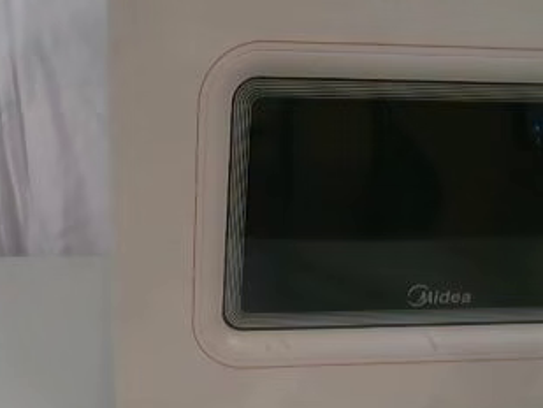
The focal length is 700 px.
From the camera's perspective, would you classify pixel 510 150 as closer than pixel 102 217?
Yes

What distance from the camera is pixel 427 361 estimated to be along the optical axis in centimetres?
37.6

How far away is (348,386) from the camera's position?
37.3 cm

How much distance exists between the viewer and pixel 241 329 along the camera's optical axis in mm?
353

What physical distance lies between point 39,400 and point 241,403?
0.138 meters

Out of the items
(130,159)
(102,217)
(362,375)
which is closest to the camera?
(130,159)

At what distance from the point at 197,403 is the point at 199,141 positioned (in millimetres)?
141

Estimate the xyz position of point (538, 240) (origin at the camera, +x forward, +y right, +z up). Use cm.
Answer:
(37.1, 13.7, -1.9)

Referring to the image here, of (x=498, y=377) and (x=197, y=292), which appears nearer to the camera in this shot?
(x=197, y=292)

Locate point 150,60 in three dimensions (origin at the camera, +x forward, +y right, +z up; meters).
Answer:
(0.293, -0.051, 0.060)

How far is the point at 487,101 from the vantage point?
1.103 feet

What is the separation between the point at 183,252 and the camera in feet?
1.071

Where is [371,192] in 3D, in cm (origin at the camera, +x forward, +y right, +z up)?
(34.2, 4.8, 0.5)

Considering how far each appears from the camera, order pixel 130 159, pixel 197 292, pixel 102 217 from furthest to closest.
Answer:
pixel 102 217
pixel 197 292
pixel 130 159

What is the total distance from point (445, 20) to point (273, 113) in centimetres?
8.4

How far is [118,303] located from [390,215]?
0.140 m

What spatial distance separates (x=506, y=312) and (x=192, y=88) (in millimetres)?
210

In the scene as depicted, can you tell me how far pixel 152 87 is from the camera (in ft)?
0.974

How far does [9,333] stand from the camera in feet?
1.602

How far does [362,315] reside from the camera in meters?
0.366

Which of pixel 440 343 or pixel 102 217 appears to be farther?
pixel 102 217

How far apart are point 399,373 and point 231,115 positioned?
0.557 ft

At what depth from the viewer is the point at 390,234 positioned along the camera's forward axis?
35.3 cm
